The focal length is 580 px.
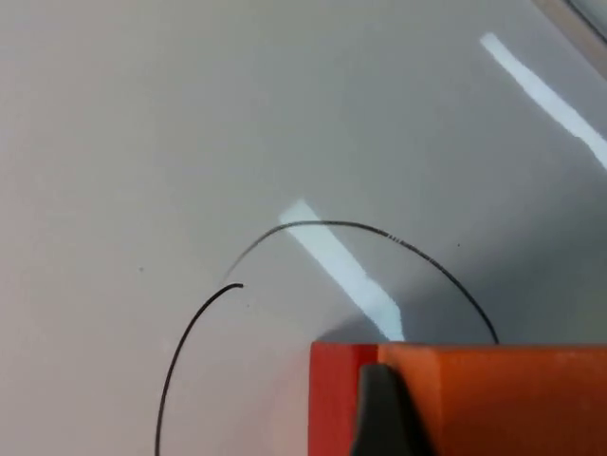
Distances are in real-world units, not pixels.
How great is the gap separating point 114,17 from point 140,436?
14.5cm

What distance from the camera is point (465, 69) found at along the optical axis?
0.781 feet

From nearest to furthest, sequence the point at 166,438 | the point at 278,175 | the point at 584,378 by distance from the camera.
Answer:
the point at 584,378 < the point at 166,438 < the point at 278,175

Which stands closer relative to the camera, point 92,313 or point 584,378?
point 584,378

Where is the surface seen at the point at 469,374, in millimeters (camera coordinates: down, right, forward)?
(22, 26, 93)

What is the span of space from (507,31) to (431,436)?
20.3cm

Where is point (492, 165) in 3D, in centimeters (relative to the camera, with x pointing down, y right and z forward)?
(-2.9, 7.4, 23.2)

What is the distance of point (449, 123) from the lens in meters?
0.232

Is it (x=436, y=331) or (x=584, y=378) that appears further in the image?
(x=436, y=331)

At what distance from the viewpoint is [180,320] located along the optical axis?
19.6 centimetres

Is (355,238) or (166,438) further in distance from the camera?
(355,238)

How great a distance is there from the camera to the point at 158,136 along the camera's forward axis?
0.206 m

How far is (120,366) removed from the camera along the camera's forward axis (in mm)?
190

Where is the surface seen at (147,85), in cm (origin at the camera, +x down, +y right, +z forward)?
(-5.4, -5.7, 20.9)

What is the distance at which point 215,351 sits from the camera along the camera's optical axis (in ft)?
0.647

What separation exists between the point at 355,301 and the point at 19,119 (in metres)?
0.131

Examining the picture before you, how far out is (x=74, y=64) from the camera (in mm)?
205

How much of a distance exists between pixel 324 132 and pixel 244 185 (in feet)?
0.123

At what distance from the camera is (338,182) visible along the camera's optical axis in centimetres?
21.7

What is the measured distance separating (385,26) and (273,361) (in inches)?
5.44

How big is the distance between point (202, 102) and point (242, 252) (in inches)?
2.24

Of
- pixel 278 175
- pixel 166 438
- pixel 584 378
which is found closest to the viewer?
pixel 584 378

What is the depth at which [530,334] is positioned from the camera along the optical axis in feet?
0.729
